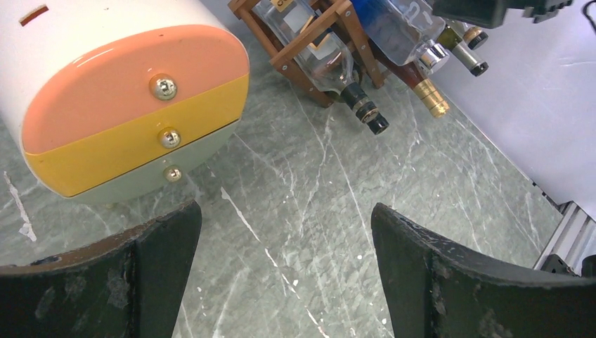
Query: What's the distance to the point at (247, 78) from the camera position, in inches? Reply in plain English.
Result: The camera sees the point at (247, 78) at a depth of 13.9in.
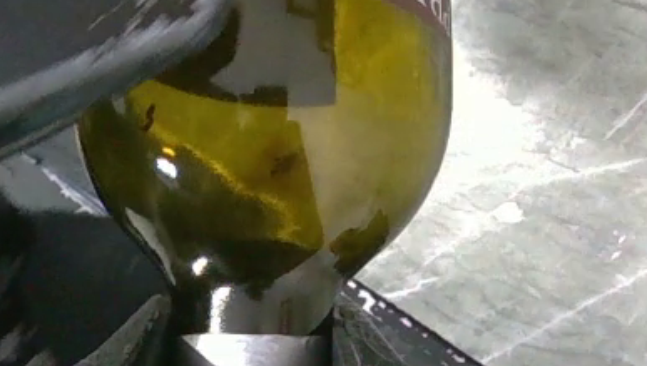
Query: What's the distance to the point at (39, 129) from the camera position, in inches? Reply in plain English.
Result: The camera sees the point at (39, 129) at a depth of 3.8in.
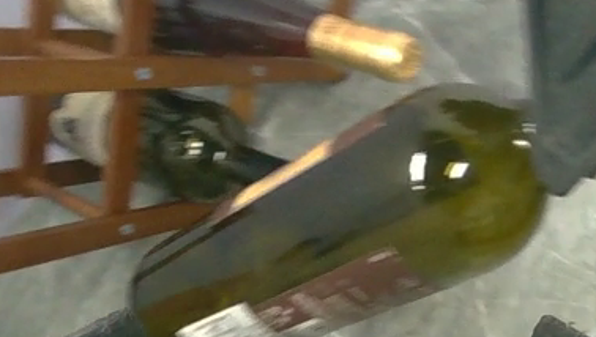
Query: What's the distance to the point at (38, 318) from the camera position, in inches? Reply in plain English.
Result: The camera sees the point at (38, 318) at a depth of 22.2in.
